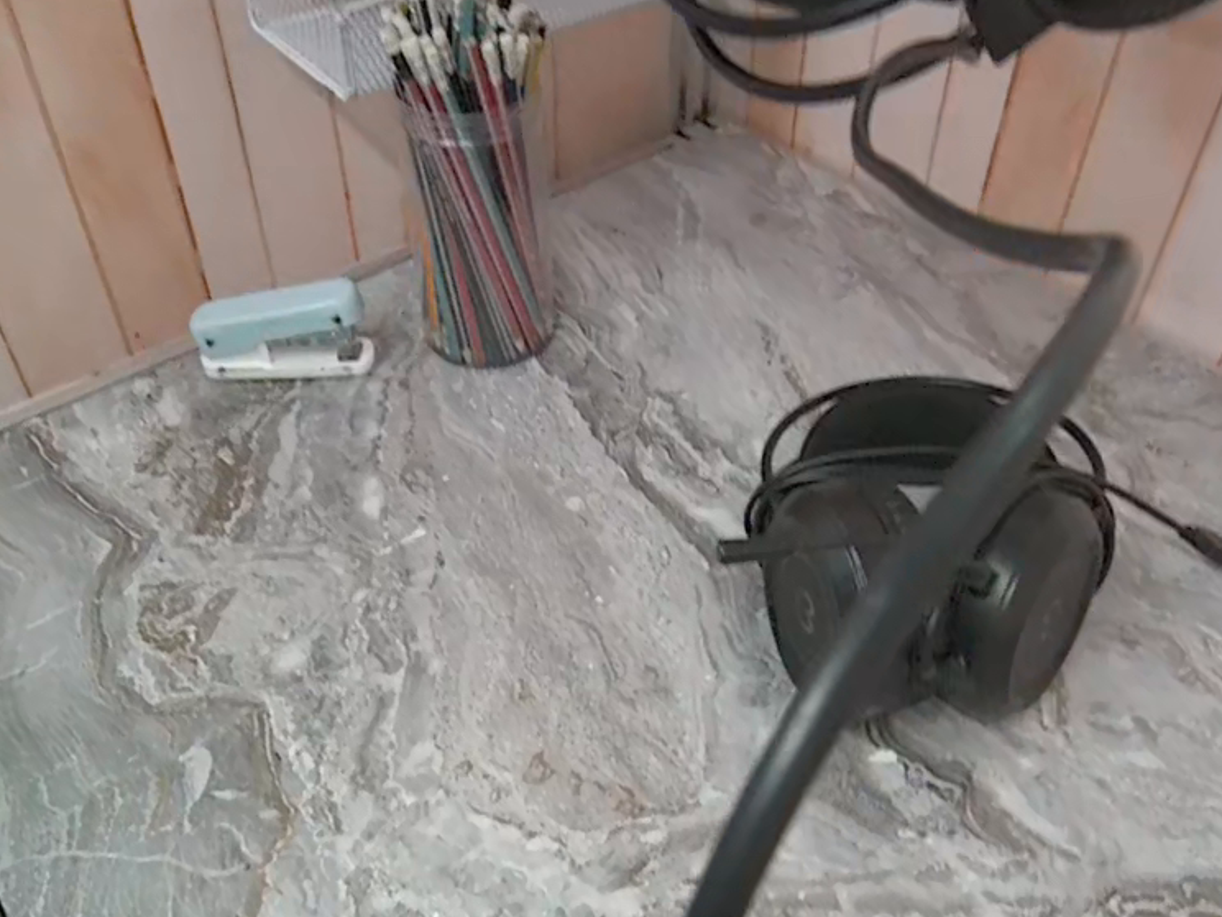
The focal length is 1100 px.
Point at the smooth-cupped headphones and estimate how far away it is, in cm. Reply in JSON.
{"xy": [1030, 548], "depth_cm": 45.4}
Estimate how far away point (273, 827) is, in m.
0.476
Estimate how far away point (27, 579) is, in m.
0.577
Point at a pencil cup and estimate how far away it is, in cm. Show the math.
Pixel: (472, 156)
Opposite edges: (467, 112), (495, 365)
Span in the image = sqrt((495 - 467)**2 + (365 - 112)**2) = 255 px
Actual span ~ 14.3 cm
Distance = focal length * actual span / span in the image = 1100 * 14.3 / 255 = 61.7 cm
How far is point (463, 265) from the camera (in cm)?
65.5
